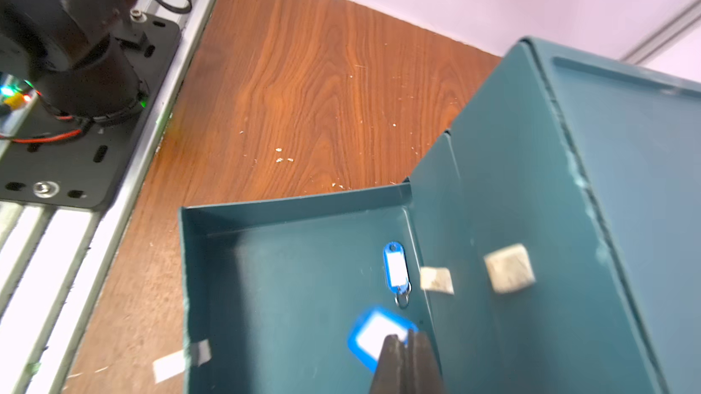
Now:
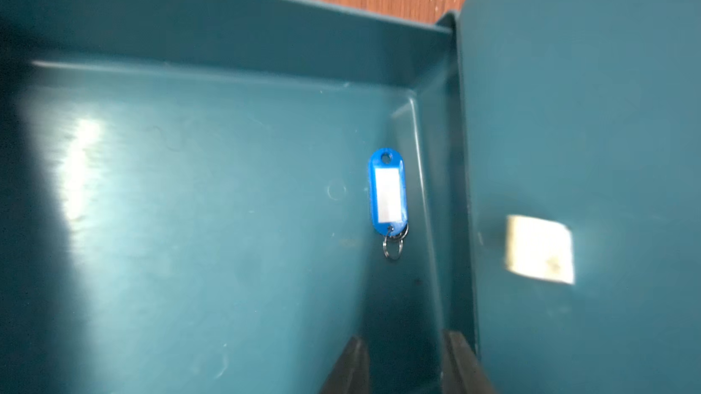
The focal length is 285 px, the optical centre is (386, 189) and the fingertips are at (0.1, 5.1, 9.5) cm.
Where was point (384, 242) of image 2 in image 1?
[395, 298]
